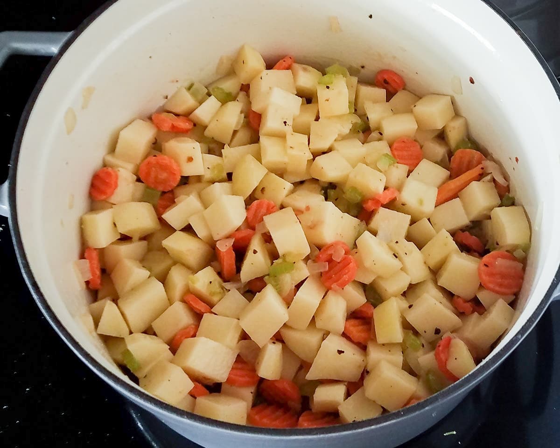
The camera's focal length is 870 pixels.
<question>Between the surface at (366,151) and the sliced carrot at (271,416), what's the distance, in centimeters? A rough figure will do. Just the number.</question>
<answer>15</answer>
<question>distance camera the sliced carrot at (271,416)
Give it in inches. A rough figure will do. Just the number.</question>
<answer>16</answer>
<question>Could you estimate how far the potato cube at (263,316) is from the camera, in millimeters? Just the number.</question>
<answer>419</answer>
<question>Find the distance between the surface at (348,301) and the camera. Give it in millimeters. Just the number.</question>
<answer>439</answer>
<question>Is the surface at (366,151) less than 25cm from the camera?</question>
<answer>No</answer>
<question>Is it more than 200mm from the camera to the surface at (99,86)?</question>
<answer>Yes</answer>
